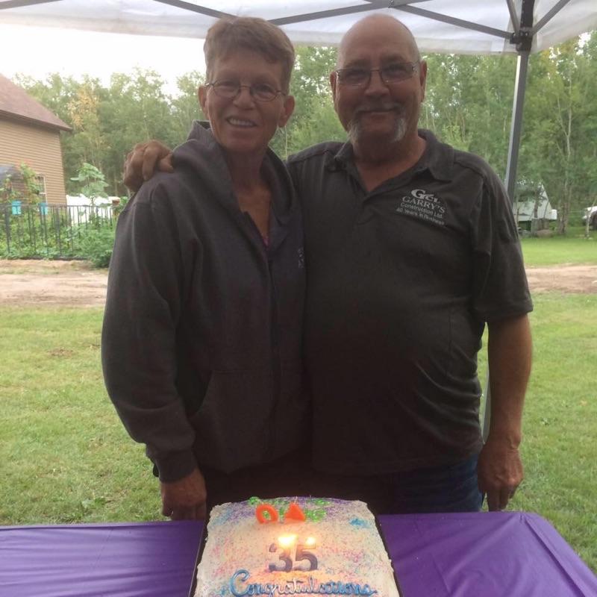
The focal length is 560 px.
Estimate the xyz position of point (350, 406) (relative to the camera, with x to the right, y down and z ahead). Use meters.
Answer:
(0.14, 0.29, 1.51)

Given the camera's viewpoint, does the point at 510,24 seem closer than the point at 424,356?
No

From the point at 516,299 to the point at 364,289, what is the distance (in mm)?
454

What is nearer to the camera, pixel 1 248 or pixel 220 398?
pixel 220 398

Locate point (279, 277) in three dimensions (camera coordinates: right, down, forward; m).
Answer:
(-0.05, -0.05, 1.40)

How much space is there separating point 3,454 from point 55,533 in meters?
2.84

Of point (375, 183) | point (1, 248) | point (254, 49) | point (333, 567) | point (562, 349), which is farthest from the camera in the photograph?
point (1, 248)

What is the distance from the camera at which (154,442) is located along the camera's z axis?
50.6 inches

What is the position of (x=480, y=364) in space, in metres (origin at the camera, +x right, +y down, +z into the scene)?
(1.77, 0.64, 5.41)

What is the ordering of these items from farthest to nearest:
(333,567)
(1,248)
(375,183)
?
(1,248) > (375,183) > (333,567)

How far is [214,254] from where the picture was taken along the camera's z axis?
1.32m

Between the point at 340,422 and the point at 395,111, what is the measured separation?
879 mm

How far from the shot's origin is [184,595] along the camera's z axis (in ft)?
3.45

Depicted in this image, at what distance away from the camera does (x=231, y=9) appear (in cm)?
271

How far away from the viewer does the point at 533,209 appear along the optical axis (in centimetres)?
1834

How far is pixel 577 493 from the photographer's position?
3.24m

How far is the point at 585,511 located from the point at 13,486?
3.28 m

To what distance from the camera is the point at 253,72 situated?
4.44 ft

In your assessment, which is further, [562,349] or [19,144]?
[19,144]

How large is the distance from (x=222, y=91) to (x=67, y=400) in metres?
3.93

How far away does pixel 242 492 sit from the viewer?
150cm

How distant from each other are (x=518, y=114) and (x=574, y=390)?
9.99 ft

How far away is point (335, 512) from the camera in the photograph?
44.6 inches
